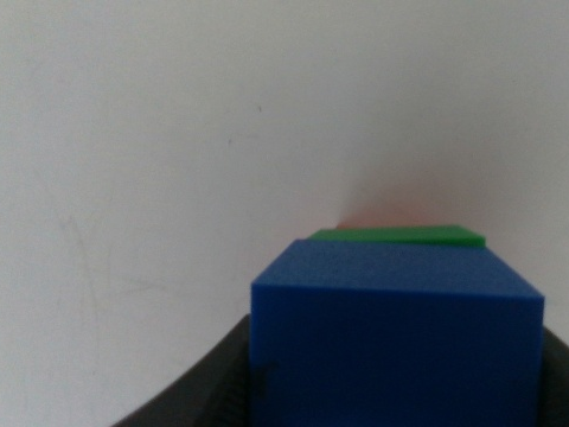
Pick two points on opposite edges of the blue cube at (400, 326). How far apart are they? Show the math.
True size ≈ 5.2 cm
Opposite edges: (250, 326), (542, 326)
Size in pixels = 542 − 250 = 292 px
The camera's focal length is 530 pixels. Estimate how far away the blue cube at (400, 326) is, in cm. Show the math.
Distance from the camera = focal length × true size ÷ size in pixels = 530 × 5.2 ÷ 292 = 9.4 cm
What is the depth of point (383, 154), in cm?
23.9
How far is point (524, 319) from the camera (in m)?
0.096
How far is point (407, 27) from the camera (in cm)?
24.0
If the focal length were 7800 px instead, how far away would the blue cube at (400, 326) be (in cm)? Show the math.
Distance from the camera = focal length × true size ÷ size in pixels = 7800 × 5.2 ÷ 292 = 138.9 cm
